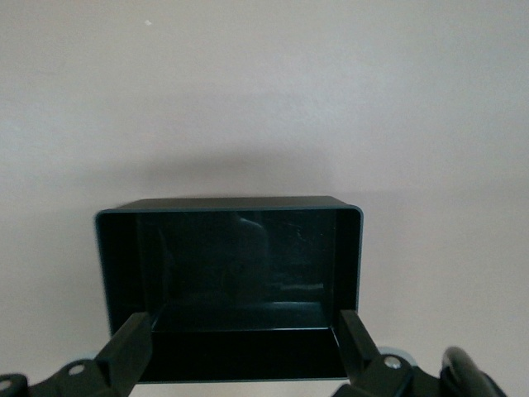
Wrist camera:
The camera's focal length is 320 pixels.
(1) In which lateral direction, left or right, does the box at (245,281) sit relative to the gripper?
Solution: For the box at (245,281), it's left.
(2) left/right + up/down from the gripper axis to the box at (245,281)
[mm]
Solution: Move the gripper 19 mm left and 101 mm down.
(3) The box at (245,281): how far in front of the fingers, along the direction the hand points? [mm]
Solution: Looks like 313 mm.
